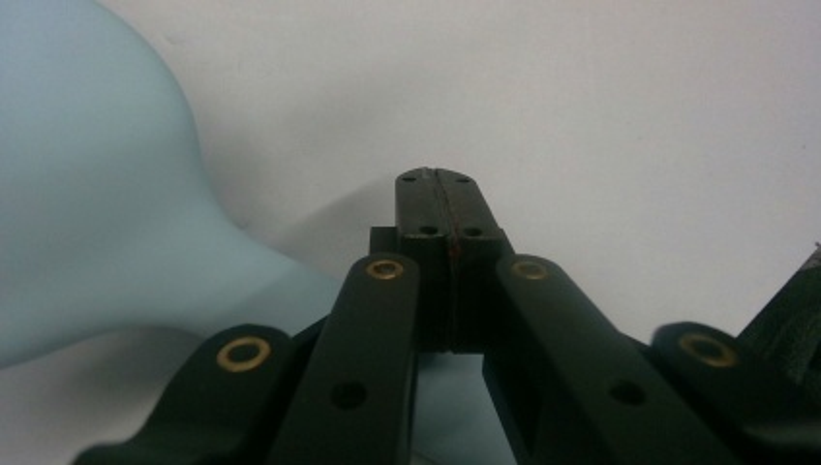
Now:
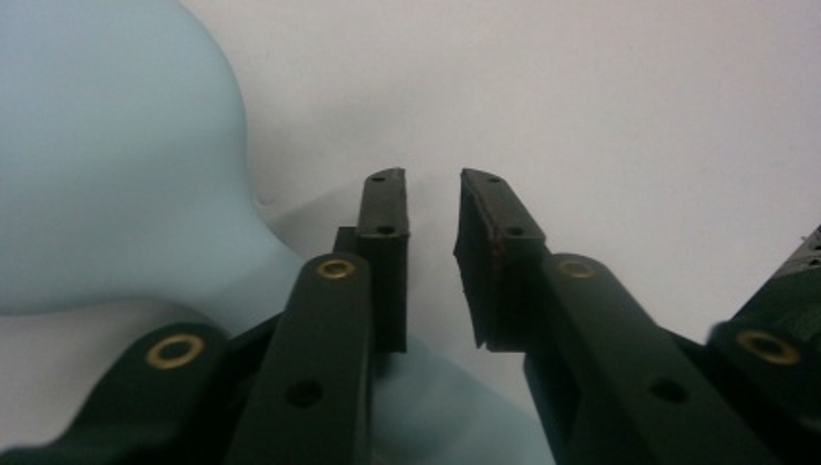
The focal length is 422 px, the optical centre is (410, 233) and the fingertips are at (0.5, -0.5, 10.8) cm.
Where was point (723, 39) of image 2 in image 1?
[729, 34]
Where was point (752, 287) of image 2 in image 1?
[762, 300]
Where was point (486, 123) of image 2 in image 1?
[477, 130]
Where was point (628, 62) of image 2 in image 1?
[629, 61]
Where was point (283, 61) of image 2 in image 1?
[255, 71]
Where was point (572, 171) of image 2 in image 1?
[571, 179]
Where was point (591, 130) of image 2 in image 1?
[591, 135]
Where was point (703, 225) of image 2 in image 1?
[711, 234]
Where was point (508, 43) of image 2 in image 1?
[499, 43]
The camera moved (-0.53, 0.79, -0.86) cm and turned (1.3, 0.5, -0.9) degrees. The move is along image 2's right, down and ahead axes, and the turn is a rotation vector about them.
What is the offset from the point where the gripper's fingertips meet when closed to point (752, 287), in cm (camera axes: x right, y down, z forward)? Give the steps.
Same point in image 1: (762, 300)
Lens distortion: small
Without the rotation = (762, 300) rotated by (-1.3, -0.5, 0.9) degrees = (756, 315)
Shift in y = 315 - 287 = 28 px
Pixels from centre = 315 - 233 = 82 px
Depth = (focal length · move down - pixels from centre · move ahead) / shift = (422 · 0.79 - 82 · (-0.86)) / 28 = (333.38 - (-70.52)) / 28 = 403.9 / 28 = 14.4 cm
Right of the camera = (x - centre x) · depth / focal length = (752 - 410) · 14.4 / 422 = 11.7 cm
Down from the camera = (y - centre y) · depth / focal length = (287 - 233) · 14.4 / 422 = 1.8 cm
Offset = (right, down, depth) - fingertips = (11.7, 1.8, 14.4) - (0.5, -0.5, 10.8) = (11.2, 2.3, 3.6) cm
If I closed now, would that point be between the fingertips? no
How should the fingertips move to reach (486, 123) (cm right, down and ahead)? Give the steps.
Same point in image 1: (477, 130)
Lens distortion: small
Without the rotation = (477, 130) rotated by (-1.3, -0.5, 0.9) degrees = (474, 141)
Shift in y = 141 - 123 = 18 px
Pixels from centre = 141 - 233 = -92 px
Depth = (focal length · move down - pixels from centre · move ahead) / shift = (422 · 0.79 - (-92) · (-0.86)) / 18 = (333.38 - 79.12) / 18 = 254.26 / 18 = 14.1 cm
Right of the camera = (x - centre x) · depth / focal length = (486 - 410) · 14.1 / 422 = 2.5 cm
Down from the camera = (y - centre y) · depth / focal length = (123 - 233) · 14.1 / 422 = -3.7 cm
Offset = (right, down, depth) - fingertips = (2.5, -3.7, 14.1) - (0.5, -0.5, 10.8) = (2.0, -3.2, 3.3) cm
If I closed now, would that point be between the fingertips? no
